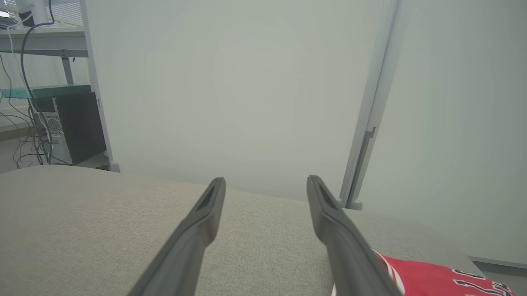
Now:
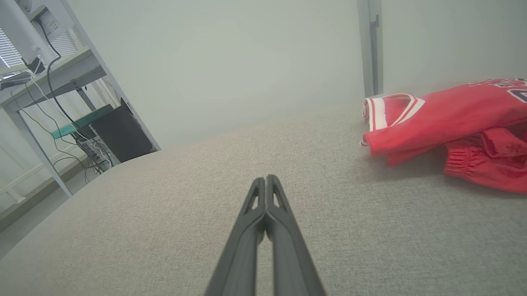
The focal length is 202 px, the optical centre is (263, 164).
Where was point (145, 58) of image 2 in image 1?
[138, 66]
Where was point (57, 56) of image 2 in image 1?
[50, 21]
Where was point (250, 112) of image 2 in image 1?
[224, 162]
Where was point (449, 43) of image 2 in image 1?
[429, 178]
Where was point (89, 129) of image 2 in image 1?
[51, 102]
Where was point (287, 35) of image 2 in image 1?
[287, 109]
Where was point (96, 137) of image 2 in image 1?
[54, 113]
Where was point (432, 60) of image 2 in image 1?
[410, 186]
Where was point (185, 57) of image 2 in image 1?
[180, 83]
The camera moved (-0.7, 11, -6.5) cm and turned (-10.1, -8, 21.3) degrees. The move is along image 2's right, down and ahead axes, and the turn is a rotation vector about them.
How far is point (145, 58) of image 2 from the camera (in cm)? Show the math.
In image 1: (138, 66)
Lens distortion: small
With the camera's turn undone = (138, 66) rotated by (10.1, 8, -21.3) degrees = (133, 79)
Disparity in y = 79 - 58 = 21 px
Pixels from centre = 79 - 164 = -85 px
Depth = (focal length * move down - pixels from centre * move ahead) / disparity = (202 * 11 - (-85) * (-6.5)) / 21 = (2222 - 552.5) / 21 = 1669.5 / 21 = 79.5 cm
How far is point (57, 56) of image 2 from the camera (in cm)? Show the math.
In image 1: (50, 21)
Lens distortion: too large to triangulate
Estimated depth: about 89.9 cm
